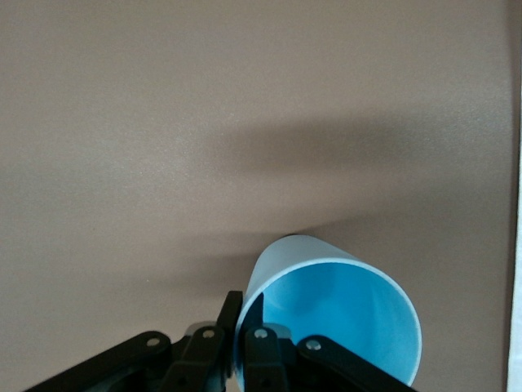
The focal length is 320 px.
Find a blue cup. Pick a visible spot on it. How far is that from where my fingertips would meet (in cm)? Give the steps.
Where the fingertips would meet: at (243, 319), depth ≈ 16.4 cm
Blue cup: at (330, 315), depth ≈ 19.8 cm
Ahead = object depth − fingertip depth = 19.8 − 16.4 = 3.4 cm
Right of the fingertips ≈ 5.2 cm
Down from the fingertips ≈ 1.1 cm
Distance = √(ahead² + right² + down²) = √(3.4² + 5.2² + 1.1²) = 6.3 cm
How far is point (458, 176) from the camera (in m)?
0.195
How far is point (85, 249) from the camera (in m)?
0.210
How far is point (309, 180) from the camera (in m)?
0.199
